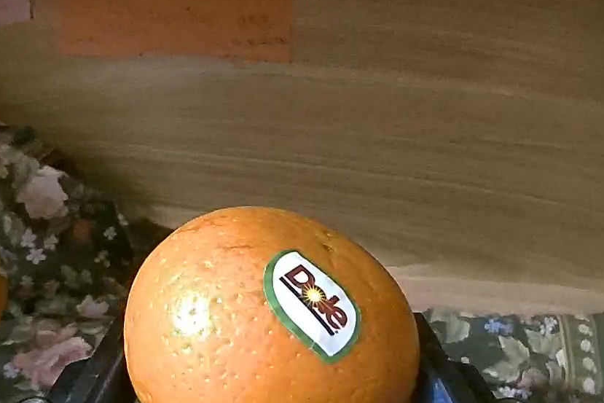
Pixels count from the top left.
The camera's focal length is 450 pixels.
In real life, the white Dole sticker at pixel (302, 294) is about twenty-one millimetres long.
Relative to the camera, the white Dole sticker at pixel (302, 294) sits at a depth of eighty millimetres.
The white Dole sticker at pixel (302, 294) and the larger orange at pixel (274, 343) sit about eleven millimetres from each other.
